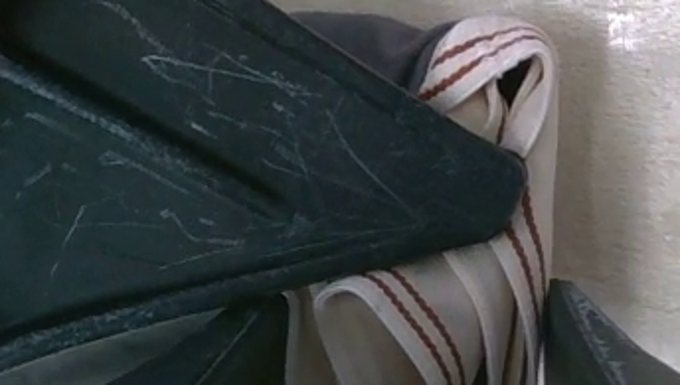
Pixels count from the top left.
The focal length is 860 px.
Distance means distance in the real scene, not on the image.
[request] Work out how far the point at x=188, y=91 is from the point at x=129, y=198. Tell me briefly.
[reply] It's about 16 millimetres.
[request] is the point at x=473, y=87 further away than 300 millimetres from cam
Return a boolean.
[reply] False
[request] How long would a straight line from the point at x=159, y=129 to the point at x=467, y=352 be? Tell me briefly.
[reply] I'd say 54 millimetres.
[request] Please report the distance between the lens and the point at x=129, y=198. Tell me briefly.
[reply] It's roughly 116 millimetres from the lens.
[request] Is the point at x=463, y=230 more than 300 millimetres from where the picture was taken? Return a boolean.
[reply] False
